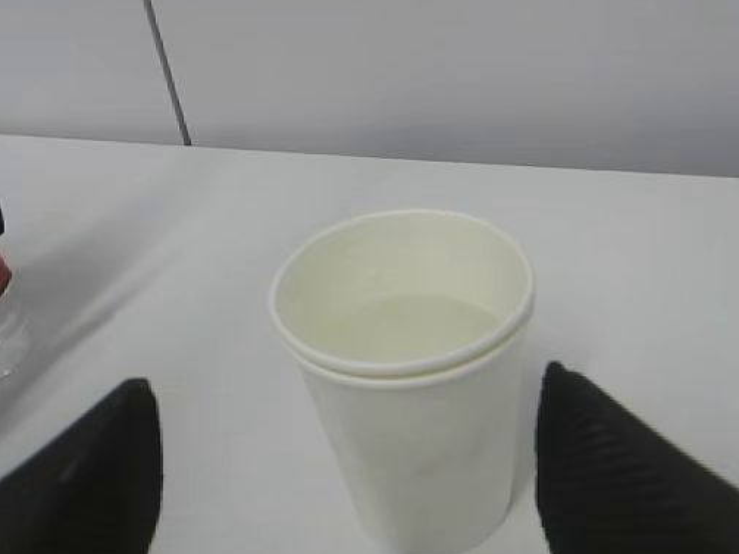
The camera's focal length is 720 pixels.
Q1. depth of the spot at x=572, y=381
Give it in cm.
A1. About 11.4 centimeters.

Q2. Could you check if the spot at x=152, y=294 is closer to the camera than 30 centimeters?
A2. No.

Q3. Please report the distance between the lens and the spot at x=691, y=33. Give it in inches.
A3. About 15.7 inches.

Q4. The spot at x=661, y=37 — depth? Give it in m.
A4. About 0.406 meters.

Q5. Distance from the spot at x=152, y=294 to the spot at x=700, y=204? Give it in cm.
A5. About 29.6 centimeters.

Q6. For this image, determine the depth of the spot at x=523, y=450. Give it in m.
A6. About 0.265 meters.

